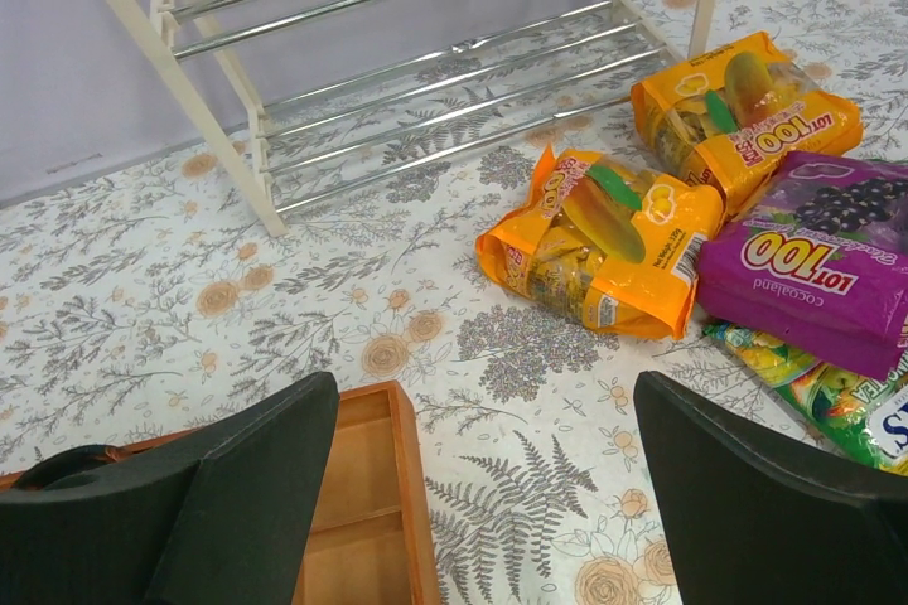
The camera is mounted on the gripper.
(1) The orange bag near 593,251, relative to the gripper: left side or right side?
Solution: right
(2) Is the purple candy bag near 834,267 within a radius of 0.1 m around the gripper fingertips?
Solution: no
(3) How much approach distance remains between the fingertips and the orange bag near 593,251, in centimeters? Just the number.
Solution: 20.4
